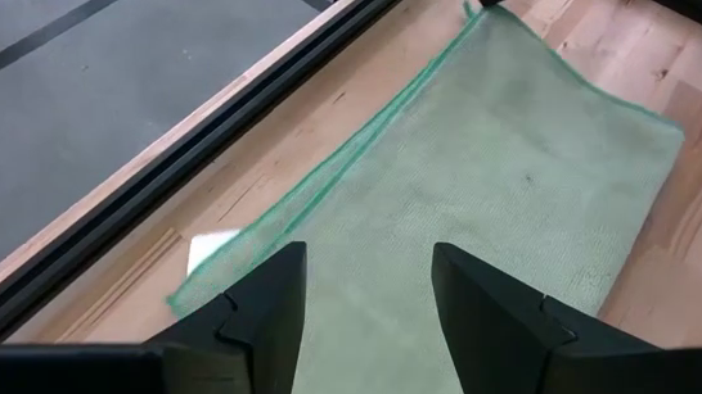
In camera coordinates, pixel column 679, row 35 has a depth of 40 centimeters.
Between pixel column 679, row 35 and pixel column 521, row 86, the distance is 19 centimeters.
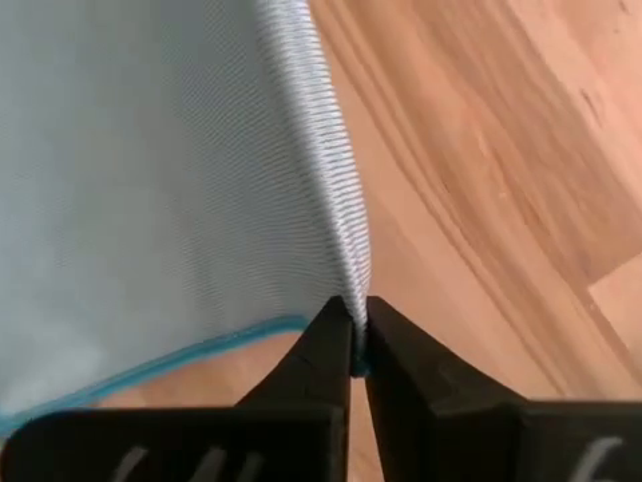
In camera coordinates, pixel column 380, row 188 has a depth of 16 centimeters.
Between pixel column 462, row 151 and pixel column 380, row 188, the distance is 3 centimeters.
